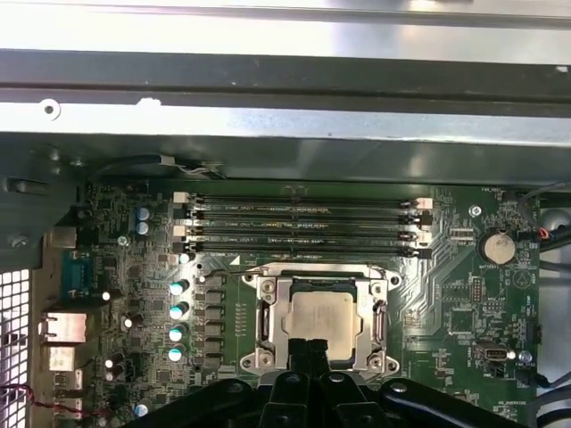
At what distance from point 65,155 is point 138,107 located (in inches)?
4.28

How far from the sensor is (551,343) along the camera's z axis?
0.24 meters

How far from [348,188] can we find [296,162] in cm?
6.2

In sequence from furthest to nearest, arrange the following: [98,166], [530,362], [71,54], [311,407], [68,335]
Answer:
1. [530,362]
2. [68,335]
3. [98,166]
4. [311,407]
5. [71,54]

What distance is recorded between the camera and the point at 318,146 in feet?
0.47

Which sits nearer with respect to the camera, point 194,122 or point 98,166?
point 194,122

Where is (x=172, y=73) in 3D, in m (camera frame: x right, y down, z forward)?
(-0.025, -0.033, 0.079)

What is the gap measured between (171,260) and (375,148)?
0.484 feet

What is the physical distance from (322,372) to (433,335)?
0.446 feet

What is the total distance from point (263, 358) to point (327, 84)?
18.8cm

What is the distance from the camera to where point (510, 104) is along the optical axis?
0.08 meters

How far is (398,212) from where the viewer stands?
0.23m

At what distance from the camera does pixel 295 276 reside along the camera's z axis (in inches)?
8.81

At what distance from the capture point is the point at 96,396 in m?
0.22

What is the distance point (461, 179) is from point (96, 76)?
0.20m

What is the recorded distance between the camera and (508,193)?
0.23 metres

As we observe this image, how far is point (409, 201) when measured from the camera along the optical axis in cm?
22.3

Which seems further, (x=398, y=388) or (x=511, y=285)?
(x=511, y=285)

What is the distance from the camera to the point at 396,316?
229 mm

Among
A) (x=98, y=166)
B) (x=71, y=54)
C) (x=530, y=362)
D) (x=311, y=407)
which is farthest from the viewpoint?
(x=530, y=362)

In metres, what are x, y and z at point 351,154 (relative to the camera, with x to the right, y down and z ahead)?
(0.029, -0.027, 0.153)

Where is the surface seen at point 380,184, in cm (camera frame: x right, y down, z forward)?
(6.0, -2.1, 22.0)

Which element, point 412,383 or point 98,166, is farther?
point 98,166
